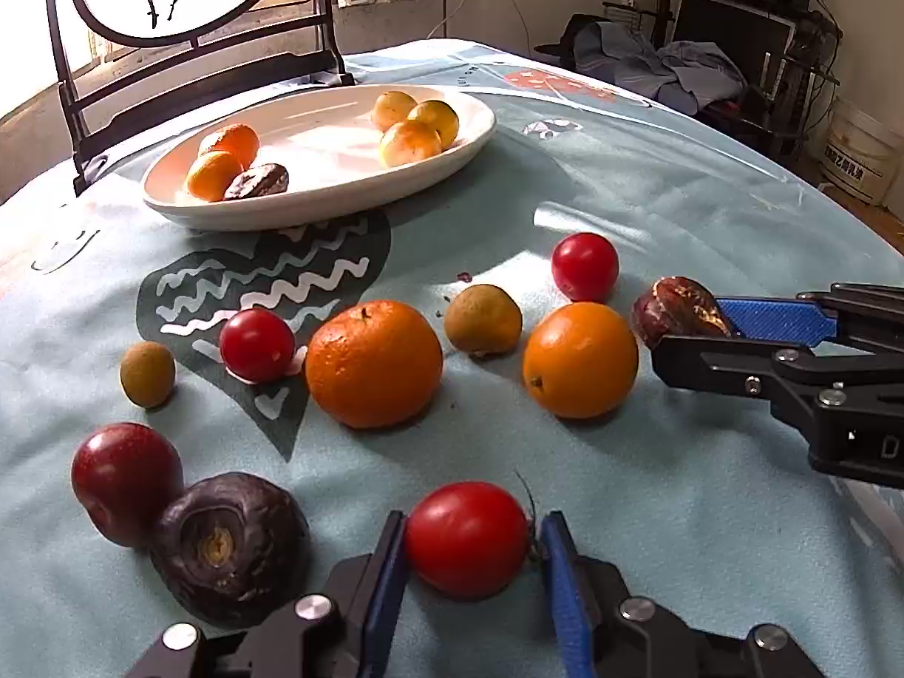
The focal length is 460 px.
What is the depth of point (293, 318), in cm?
18.6
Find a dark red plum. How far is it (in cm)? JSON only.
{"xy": [127, 481], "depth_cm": 10.3}
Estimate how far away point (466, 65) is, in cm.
46.9
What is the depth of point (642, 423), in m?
0.152
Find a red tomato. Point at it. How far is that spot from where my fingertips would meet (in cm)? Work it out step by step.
Where the fingertips would meet: pixel (473, 525), depth ≈ 13.1 cm
Red tomato: pixel (466, 539), depth ≈ 10.4 cm
Ahead = object depth - fingertip depth = 10.4 - 13.1 = -2.7 cm
Right of the fingertips ≈ -0.2 cm
Down from the fingertips ≈ -0.4 cm
Total distance = sqrt(ahead^2 + right^2 + down^2) = sqrt((-2.7)^2 + (-0.2)^2 + (-0.4)^2) = 2.7 cm
